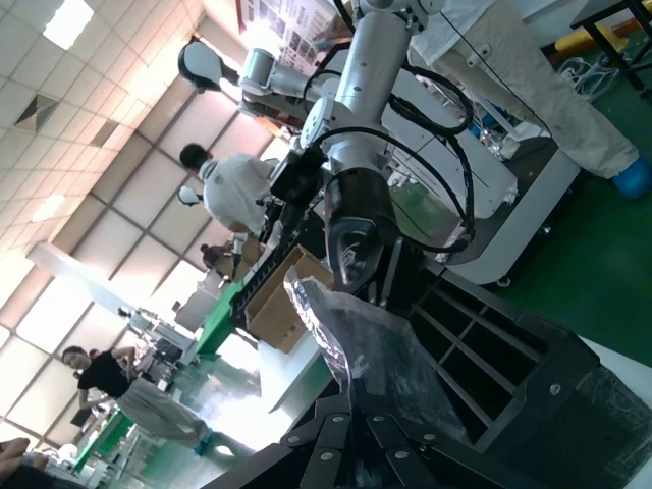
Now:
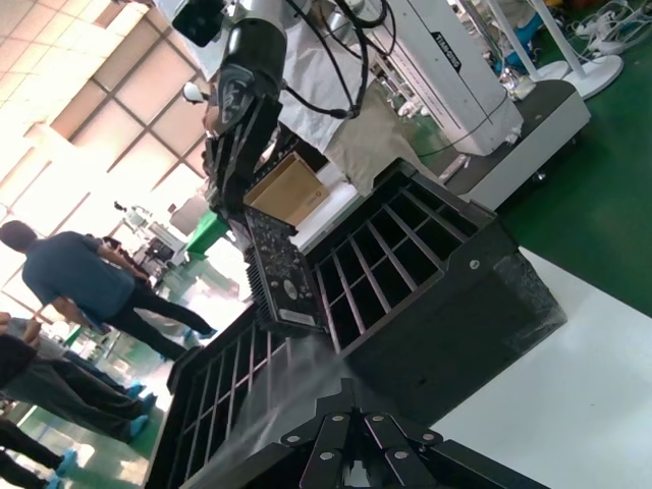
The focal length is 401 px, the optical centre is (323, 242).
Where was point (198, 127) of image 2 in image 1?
[195, 224]
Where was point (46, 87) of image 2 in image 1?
[47, 207]
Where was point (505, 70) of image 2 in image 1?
[484, 132]
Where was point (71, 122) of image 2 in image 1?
[72, 237]
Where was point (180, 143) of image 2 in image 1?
[179, 241]
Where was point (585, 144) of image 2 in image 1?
[582, 191]
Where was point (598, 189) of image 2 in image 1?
[609, 235]
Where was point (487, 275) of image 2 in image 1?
[570, 397]
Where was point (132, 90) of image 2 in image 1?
[129, 198]
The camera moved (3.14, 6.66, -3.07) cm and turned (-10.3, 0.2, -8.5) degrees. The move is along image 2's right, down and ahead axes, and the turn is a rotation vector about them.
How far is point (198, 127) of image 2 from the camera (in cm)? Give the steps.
In image 1: (195, 224)
Lens distortion: small
Without the rotation = (195, 224) rotated by (10.3, -0.2, 8.5) degrees = (199, 131)
Shift in y = 131 - 127 = 4 px, too small to triangulate
Estimated depth ≈ 630.3 cm
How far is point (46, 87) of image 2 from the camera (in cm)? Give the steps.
In image 1: (47, 207)
Lens distortion: small
Without the rotation = (47, 207) rotated by (10.3, -0.2, 8.5) degrees = (47, 89)
Shift in y = 89 - 87 = 2 px, too small to triangulate
Estimated depth ≈ 562.7 cm
